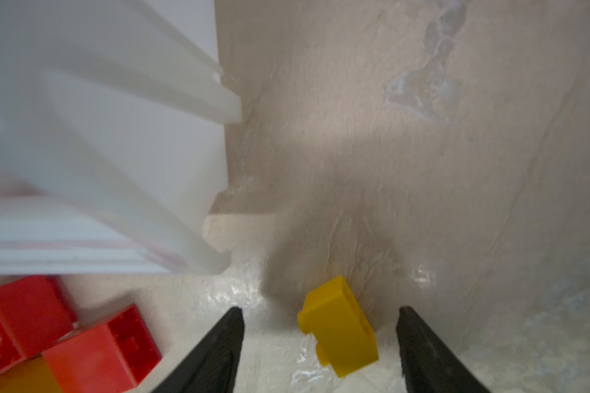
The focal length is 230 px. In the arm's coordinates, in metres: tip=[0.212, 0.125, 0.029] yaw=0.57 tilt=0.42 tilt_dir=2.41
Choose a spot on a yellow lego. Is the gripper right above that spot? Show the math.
Yellow lego: pixel (332, 318)
Going straight down, the gripper lands at: (318, 323)
Gap right in the image: about 0.006 m
Gap up in the image: about 0.004 m
Image right, in the arm's axes = (cos(yaw), sin(yaw)) = (cos(0.57), sin(0.57)) = (0.842, 0.540)
Image up, in the arm's axes = (-sin(yaw), cos(yaw)) = (-0.540, 0.842)
Move = gap right * image right + gap up * image up = 0.006 * (0.842, 0.540) + 0.004 * (-0.540, 0.842) = (0.003, 0.007) m
Target = tip + move = (0.212, 0.125) + (0.003, 0.007) = (0.215, 0.132) m
Distance to move = sqrt(0.003^2 + 0.007^2) = 0.008 m
Lined up (within 0.02 m)? 0.008 < 0.02, so yes
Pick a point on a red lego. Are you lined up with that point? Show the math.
Red lego: pixel (102, 362)
Going straight down, the gripper lands at: (318, 323)
Gap right in the image: about -0.104 m
Gap up in the image: about -0.026 m
Image right, in the arm's axes = (cos(yaw), sin(yaw)) = (cos(0.57), sin(0.57)) = (0.842, 0.540)
Image up, in the arm's axes = (-sin(yaw), cos(yaw)) = (-0.540, 0.842)
Move = gap right * image right + gap up * image up = -0.104 * (0.842, 0.540) + (-0.026) * (-0.540, 0.842) = (-0.074, -0.078) m
Target = tip + move = (0.212, 0.125) + (-0.074, -0.078) = (0.138, 0.047) m
Distance to move = sqrt((-0.074)^2 + (-0.078)^2) = 0.108 m
Lined up (within 0.02 m)? 0.108 >= 0.02, so no
